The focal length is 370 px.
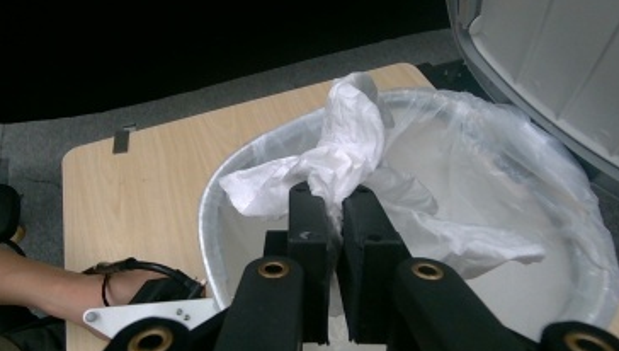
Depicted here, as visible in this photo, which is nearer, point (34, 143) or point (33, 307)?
point (33, 307)

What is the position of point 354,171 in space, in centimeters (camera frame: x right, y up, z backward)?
(1.3, 0.1, -11.2)

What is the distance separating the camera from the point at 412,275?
68 millimetres

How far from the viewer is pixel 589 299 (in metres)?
0.185

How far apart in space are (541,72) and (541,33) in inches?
0.91

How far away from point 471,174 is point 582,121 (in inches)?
2.74

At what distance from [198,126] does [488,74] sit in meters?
0.434

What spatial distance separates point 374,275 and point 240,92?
1392 mm

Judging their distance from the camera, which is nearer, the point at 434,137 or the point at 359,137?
the point at 359,137

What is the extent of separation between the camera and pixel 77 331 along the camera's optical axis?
15.06 inches

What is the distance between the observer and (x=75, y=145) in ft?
4.486

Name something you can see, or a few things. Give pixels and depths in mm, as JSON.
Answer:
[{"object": "plastic liner", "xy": [475, 149], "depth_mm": 250}]

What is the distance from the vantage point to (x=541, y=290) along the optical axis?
0.218m

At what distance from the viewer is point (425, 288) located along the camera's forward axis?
2.54 inches

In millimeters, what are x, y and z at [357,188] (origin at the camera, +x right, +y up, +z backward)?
(14, -4, -110)

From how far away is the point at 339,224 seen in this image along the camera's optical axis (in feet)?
0.314

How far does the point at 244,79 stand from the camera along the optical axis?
1.442 m

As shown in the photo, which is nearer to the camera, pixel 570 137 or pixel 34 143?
pixel 570 137
